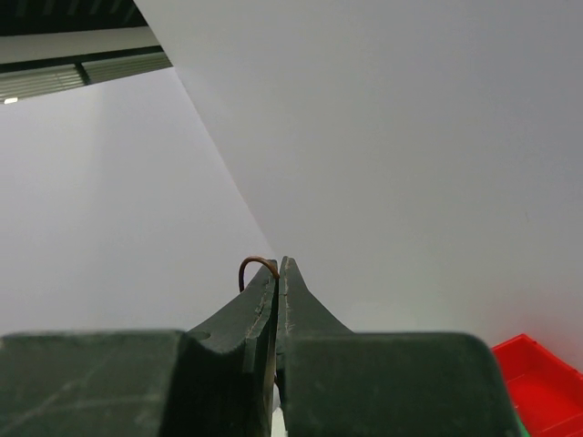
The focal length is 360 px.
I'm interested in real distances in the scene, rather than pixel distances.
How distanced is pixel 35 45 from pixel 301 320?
3.169m

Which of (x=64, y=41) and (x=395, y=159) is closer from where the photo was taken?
(x=395, y=159)

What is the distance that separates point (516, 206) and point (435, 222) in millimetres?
144

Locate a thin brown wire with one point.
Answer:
[252, 259]

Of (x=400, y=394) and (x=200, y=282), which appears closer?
(x=400, y=394)

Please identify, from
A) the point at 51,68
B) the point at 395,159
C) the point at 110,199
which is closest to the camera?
the point at 395,159

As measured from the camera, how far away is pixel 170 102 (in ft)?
3.016

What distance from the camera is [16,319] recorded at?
652 millimetres

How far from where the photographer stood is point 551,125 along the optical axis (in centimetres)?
50.2

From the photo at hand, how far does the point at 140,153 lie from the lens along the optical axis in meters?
0.849

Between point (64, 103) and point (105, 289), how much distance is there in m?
0.408

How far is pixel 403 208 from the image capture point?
72.2 cm

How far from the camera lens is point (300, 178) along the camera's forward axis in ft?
2.836

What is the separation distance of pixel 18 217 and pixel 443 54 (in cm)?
80.4

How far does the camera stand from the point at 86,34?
2656 millimetres

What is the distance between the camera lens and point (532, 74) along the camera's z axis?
0.488 meters

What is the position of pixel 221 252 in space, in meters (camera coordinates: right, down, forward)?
(-0.187, 0.082, 0.944)

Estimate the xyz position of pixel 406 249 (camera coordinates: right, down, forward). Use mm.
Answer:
(241, 61, 763)
